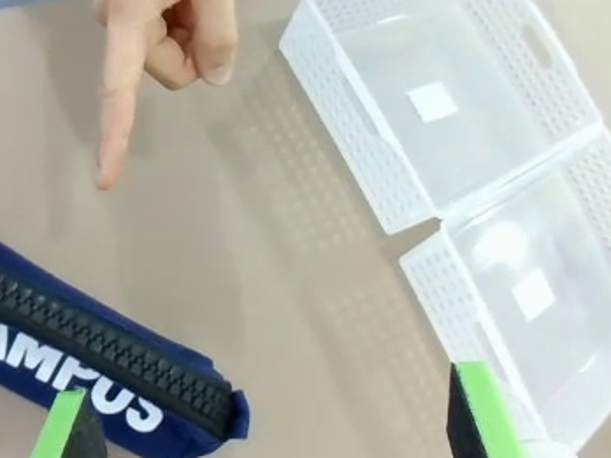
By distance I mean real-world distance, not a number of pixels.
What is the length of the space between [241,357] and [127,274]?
98 millimetres

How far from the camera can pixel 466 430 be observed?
0.388 feet

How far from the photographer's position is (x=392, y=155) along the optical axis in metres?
0.47

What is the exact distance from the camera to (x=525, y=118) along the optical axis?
0.67 m

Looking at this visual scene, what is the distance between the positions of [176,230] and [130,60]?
0.17 m

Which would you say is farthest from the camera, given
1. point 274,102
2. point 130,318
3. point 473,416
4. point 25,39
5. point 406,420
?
point 274,102

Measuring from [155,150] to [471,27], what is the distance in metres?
0.41

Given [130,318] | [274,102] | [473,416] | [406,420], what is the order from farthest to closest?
[274,102] > [406,420] > [130,318] > [473,416]

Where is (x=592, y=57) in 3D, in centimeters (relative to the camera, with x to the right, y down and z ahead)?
(40.0, -22.9, 79.4)

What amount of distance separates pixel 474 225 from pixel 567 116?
0.593ft

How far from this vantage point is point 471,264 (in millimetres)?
560

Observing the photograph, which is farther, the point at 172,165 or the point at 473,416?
the point at 172,165

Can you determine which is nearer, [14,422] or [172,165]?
[14,422]

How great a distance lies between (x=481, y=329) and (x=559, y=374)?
17.2 cm

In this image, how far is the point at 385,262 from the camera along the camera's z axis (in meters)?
0.52

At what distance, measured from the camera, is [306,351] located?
0.46 meters

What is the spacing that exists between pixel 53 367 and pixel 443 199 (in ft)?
1.20

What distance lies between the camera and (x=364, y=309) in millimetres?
495

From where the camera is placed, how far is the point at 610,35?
847 millimetres

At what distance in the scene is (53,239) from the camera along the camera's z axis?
40.1 centimetres

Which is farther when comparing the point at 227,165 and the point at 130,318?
the point at 227,165

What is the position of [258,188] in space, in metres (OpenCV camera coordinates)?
(-0.035, -0.031, 0.487)

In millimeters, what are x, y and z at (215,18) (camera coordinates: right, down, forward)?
(-45, -110, 318)
